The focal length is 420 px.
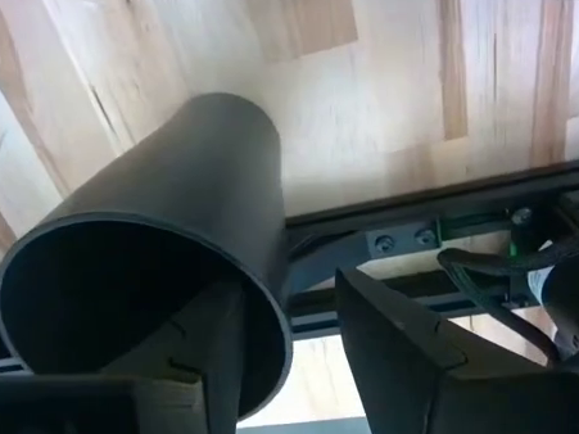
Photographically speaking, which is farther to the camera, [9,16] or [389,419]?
[9,16]

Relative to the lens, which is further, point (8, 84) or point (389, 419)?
point (8, 84)

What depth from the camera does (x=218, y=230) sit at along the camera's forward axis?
0.294ft

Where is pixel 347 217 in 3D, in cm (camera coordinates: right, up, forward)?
(3.0, 0.0, 22.3)

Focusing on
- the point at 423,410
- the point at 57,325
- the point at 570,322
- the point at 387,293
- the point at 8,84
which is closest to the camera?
the point at 423,410

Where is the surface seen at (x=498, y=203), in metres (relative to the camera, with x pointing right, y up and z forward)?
(0.100, 0.007, 0.206)

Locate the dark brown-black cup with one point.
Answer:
(161, 251)

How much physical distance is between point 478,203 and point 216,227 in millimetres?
159

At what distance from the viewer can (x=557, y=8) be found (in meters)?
0.179

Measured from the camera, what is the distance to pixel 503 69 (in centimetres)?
19.2

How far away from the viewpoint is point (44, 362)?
0.344 ft

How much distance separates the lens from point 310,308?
0.255 meters

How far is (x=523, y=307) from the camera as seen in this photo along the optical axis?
0.236 metres

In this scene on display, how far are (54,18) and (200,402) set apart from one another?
0.665 feet

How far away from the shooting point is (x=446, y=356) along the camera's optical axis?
0.065m

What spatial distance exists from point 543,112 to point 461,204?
0.056 m

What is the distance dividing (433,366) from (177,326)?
4.1 centimetres

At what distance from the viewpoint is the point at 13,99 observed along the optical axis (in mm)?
205
